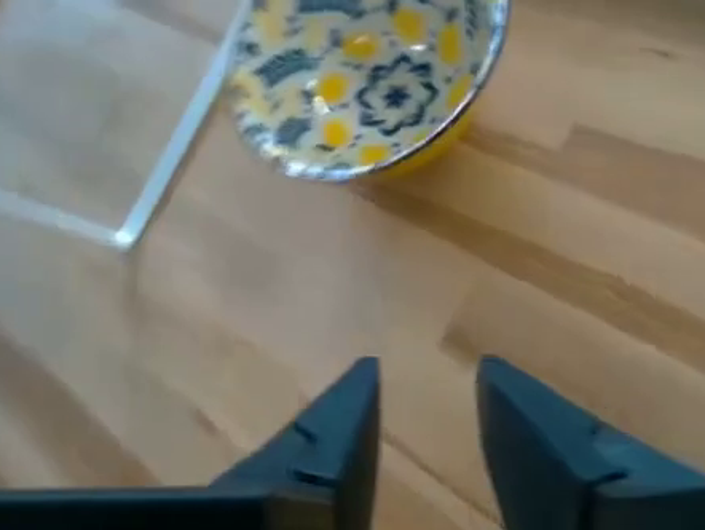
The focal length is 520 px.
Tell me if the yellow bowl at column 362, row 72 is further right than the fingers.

no

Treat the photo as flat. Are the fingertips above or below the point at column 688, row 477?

In the photo, the fingertips are above the point at column 688, row 477.

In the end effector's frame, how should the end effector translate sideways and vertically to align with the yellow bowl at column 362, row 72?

Move 2 centimetres to the left and 7 centimetres up.

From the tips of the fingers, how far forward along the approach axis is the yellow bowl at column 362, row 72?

Something like 18 centimetres.

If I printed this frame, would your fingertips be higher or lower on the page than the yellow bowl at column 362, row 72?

In the frame, the fingertips appear lower than the yellow bowl at column 362, row 72.

